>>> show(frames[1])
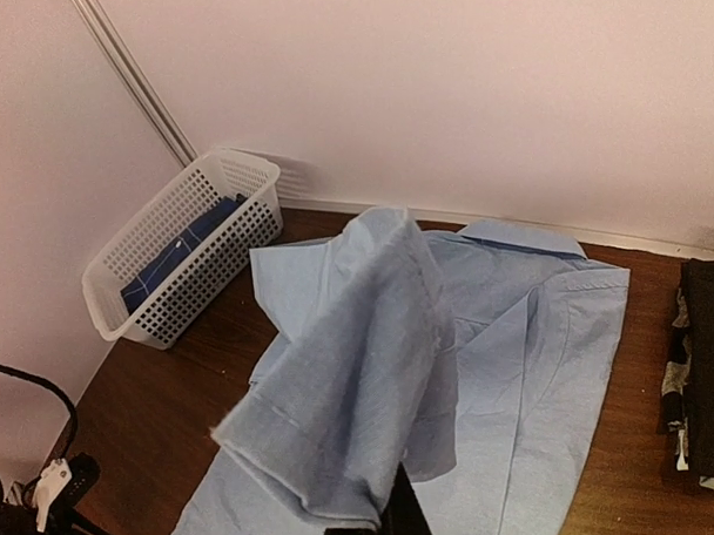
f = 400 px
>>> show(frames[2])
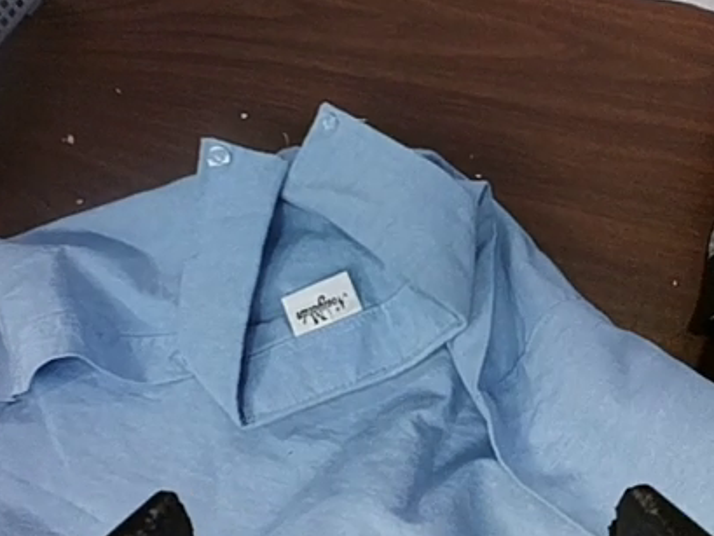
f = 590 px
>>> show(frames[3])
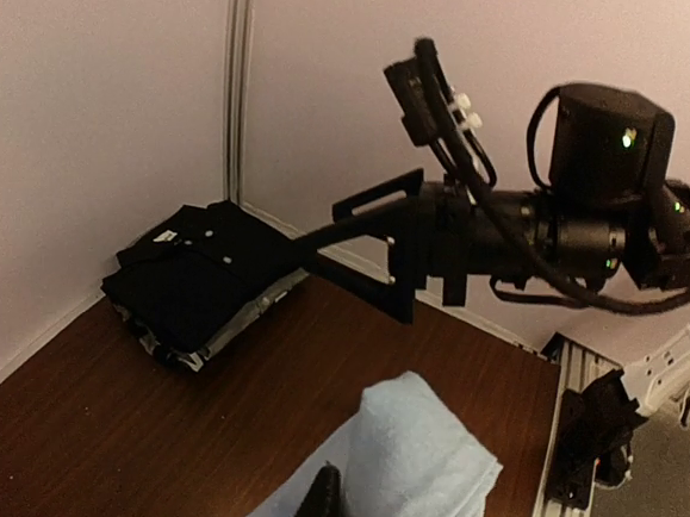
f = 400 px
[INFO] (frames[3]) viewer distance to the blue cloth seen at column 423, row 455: 8 cm
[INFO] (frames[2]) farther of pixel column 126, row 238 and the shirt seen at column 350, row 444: Pixel column 126, row 238
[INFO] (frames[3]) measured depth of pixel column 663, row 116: 16 cm
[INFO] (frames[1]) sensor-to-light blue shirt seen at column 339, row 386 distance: 8 cm
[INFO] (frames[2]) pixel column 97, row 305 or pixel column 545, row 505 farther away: Pixel column 97, row 305
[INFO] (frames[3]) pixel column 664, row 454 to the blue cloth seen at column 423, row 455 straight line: 70 cm
